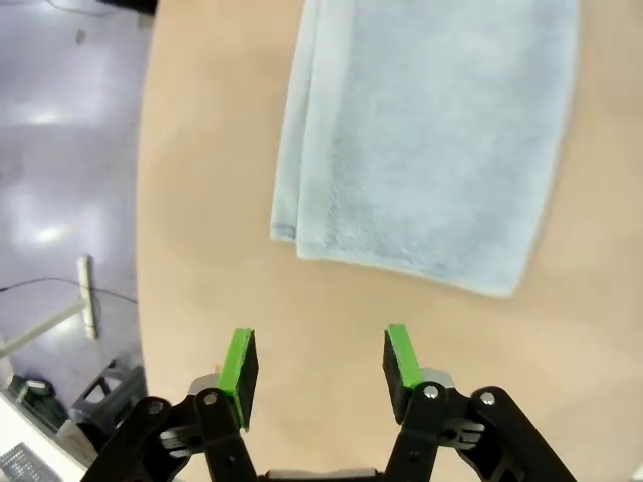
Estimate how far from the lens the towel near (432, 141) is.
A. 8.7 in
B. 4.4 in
A
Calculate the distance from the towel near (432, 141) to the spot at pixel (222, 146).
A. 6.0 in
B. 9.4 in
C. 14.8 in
A
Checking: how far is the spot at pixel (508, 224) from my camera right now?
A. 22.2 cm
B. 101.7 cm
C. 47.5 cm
A
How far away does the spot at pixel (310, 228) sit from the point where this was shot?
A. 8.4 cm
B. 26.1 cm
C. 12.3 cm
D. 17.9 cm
B
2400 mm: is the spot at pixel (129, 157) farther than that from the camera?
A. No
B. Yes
A
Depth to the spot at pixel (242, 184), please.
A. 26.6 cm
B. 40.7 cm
A
